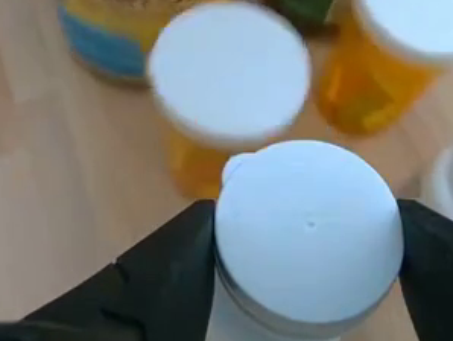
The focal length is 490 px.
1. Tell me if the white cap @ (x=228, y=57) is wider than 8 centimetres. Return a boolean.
false
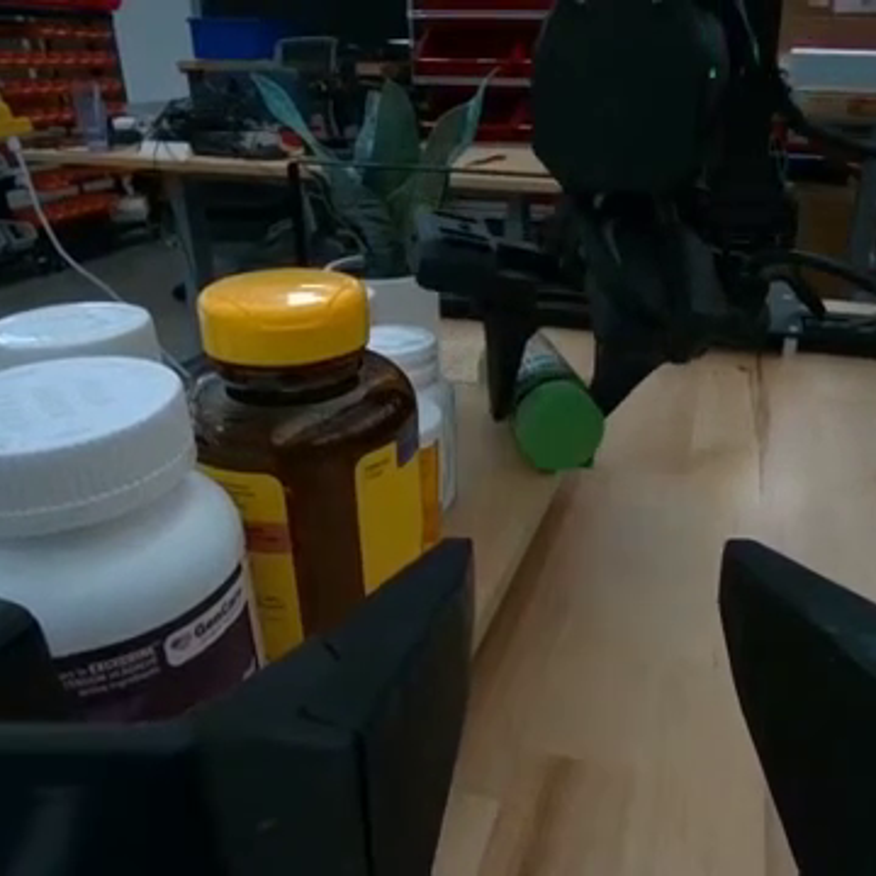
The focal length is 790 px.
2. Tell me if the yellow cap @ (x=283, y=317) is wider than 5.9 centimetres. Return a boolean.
false
